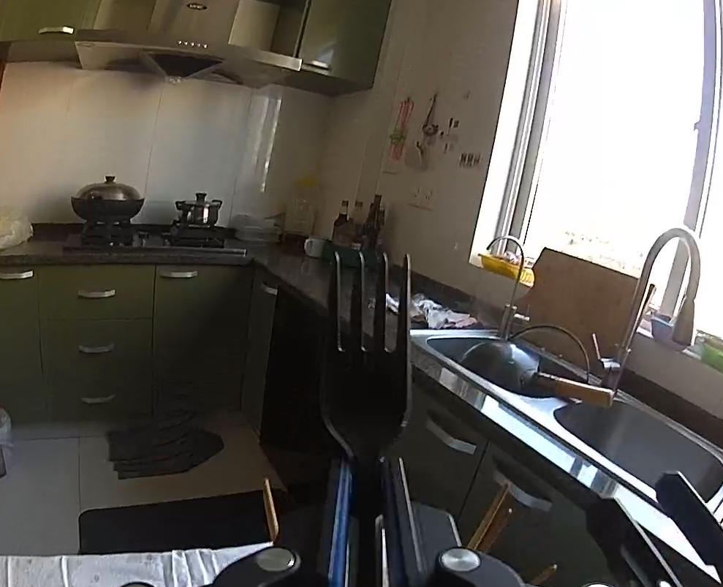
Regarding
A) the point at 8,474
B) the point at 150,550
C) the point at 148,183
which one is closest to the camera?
the point at 150,550

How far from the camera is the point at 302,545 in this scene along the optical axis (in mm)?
79

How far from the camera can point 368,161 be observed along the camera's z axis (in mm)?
2084

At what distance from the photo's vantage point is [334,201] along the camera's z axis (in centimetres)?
223.6

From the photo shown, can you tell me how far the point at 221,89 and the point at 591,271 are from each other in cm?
187.1

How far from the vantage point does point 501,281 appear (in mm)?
1465

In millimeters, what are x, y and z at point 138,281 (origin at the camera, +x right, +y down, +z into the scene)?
(-849, -71, 1577)

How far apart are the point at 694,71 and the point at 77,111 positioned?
2417mm

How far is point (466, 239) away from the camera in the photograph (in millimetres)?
1618

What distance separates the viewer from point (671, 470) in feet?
2.516

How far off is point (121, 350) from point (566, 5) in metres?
2.206

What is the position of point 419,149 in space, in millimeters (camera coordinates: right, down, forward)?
(241, -618, 1841)

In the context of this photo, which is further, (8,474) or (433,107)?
(433,107)

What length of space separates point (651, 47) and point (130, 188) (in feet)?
6.584

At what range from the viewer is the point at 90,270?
146.3 cm

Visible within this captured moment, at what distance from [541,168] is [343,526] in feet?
5.412

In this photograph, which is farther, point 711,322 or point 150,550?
point 150,550

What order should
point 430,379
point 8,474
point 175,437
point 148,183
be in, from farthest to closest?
point 148,183 → point 175,437 → point 8,474 → point 430,379

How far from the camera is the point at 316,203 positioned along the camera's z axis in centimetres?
237.9

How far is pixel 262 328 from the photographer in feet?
5.569

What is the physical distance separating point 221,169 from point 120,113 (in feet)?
2.008

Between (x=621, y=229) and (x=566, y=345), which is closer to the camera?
(x=566, y=345)

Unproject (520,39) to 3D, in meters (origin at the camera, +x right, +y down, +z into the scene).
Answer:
(0.583, -0.979, 1.428)
